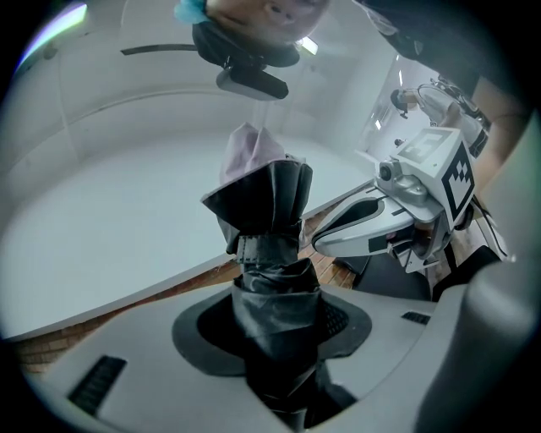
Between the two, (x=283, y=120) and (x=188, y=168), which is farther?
(x=283, y=120)

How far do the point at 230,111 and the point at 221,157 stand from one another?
1.08 meters

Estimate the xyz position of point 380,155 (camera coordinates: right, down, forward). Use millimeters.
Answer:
(3691, -2063, 3202)

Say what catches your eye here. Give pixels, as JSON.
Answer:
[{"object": "umbrella", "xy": [271, 254]}]

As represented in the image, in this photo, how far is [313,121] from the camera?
2340mm

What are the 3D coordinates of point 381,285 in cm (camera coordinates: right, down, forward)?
(57.0, 35.0, 48.0)

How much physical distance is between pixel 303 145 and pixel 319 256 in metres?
1.86

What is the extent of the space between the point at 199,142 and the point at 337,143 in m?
2.67

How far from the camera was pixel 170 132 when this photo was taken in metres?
1.14

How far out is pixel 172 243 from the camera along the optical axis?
420mm

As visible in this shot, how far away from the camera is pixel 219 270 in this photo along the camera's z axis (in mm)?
539

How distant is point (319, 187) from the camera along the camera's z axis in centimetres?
101.5

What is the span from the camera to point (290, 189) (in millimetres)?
94

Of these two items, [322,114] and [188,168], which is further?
[322,114]

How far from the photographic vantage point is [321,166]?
4.603ft

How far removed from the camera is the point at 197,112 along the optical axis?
3.844 ft

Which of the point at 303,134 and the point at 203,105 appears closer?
the point at 203,105

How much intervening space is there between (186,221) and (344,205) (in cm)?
57.7
